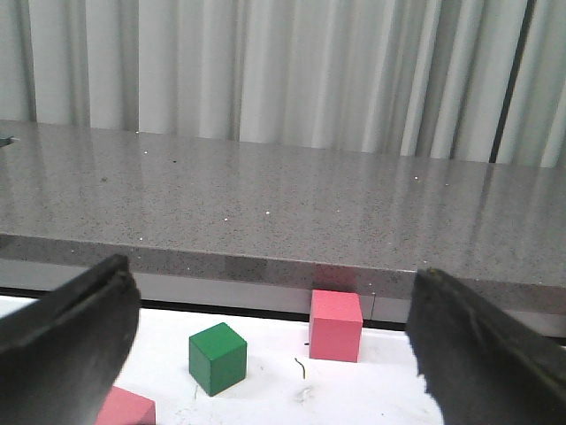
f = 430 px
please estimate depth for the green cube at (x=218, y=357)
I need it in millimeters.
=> roughly 463 mm
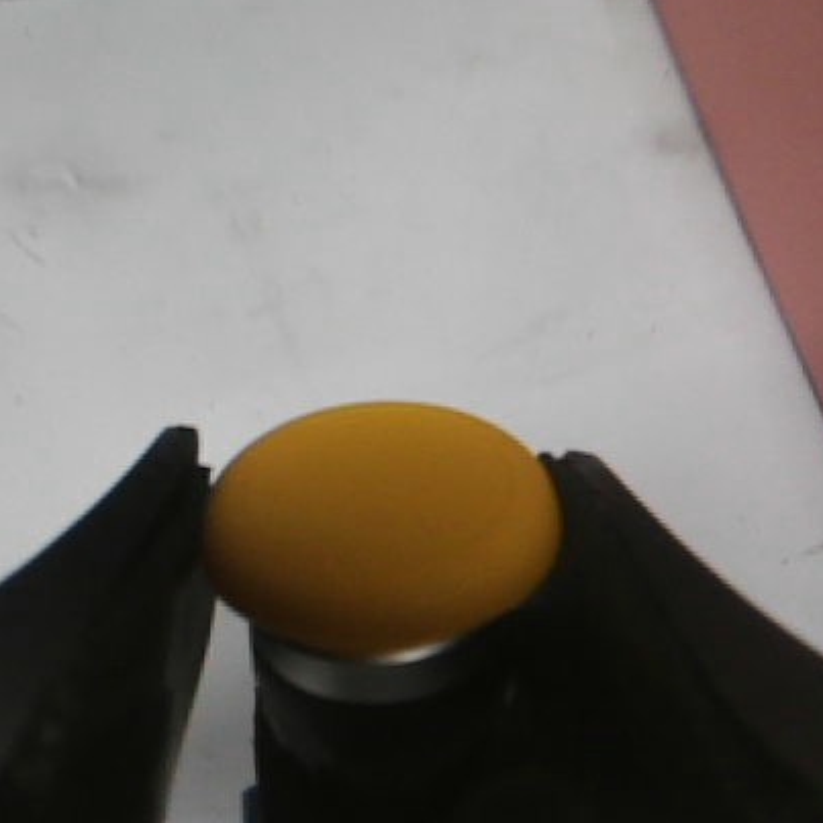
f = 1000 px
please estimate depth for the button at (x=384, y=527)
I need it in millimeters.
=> roughly 103 mm
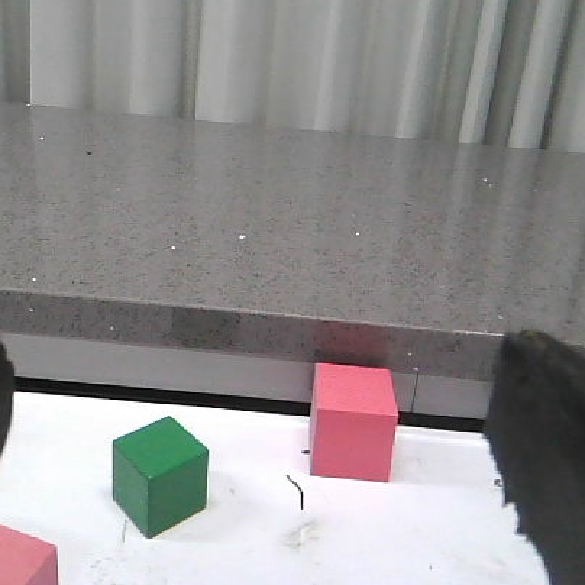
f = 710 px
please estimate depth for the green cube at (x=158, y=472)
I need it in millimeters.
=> roughly 462 mm
